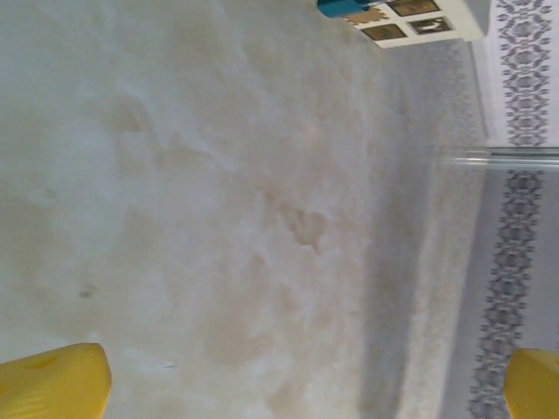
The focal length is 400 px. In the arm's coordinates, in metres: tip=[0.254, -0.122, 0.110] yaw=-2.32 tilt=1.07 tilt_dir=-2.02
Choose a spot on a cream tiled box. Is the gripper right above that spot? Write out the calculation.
Cream tiled box: pixel (455, 12)
Going straight down, the gripper lands at: (72, 289)
Offset right in the picture ≈ 0.210 m
Offset up in the picture ≈ 0.134 m
Picture right, in the arm's axes = (cos(yaw), sin(yaw)) = (cos(-2.32), sin(-2.32)) = (-0.681, -0.732)
Picture up, in the arm's axes = (-sin(yaw), cos(yaw)) = (0.732, -0.681)
Move = offset right · picture right + offset up · picture up = 0.210 · (-0.681, -0.732) + 0.134 · (0.732, -0.681) = (-0.045, -0.245) m
Target = tip + move = (0.254, -0.122) + (-0.045, -0.245) = (0.209, -0.367) m
Length of the move = √((-0.045)² + (-0.245)²) = 0.249 m
Lined up (within 0.02 m)? 0.249 ≥ 0.02, so no
